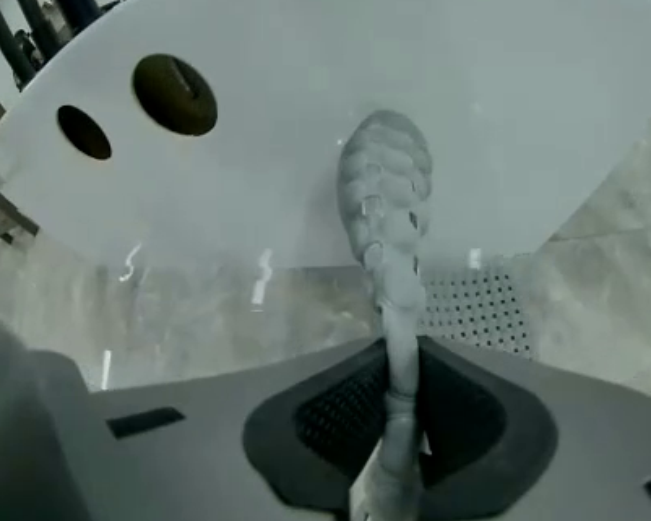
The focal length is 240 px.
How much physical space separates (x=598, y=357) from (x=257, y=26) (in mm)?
799

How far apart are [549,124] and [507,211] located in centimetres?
19.0

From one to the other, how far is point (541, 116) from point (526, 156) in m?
0.066

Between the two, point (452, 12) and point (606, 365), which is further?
point (606, 365)

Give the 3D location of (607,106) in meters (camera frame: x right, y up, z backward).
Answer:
(0.296, 0.163, -0.116)

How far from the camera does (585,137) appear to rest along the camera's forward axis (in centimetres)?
16.2

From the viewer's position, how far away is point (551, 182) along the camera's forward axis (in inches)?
9.70

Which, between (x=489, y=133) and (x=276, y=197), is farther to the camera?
(x=276, y=197)

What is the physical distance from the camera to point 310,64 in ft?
0.580

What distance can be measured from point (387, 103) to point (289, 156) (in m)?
0.136

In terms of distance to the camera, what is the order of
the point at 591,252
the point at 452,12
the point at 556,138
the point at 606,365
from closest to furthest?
the point at 452,12, the point at 556,138, the point at 606,365, the point at 591,252

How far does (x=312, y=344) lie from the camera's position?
1.784ft

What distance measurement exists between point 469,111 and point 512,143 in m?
0.078

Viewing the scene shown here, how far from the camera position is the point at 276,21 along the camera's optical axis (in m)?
0.145

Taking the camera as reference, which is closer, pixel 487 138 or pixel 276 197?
pixel 487 138

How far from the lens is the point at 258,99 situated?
21.9cm

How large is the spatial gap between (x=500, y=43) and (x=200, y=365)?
0.787 m

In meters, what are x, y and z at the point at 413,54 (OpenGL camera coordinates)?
(0.062, 0.169, -0.149)

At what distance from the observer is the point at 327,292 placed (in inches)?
22.72

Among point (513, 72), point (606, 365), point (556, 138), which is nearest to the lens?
point (513, 72)

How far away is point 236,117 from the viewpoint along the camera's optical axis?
243 millimetres

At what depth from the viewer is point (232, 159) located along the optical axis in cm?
30.6

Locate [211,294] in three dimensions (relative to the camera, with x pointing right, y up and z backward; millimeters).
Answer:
(-298, -92, -662)
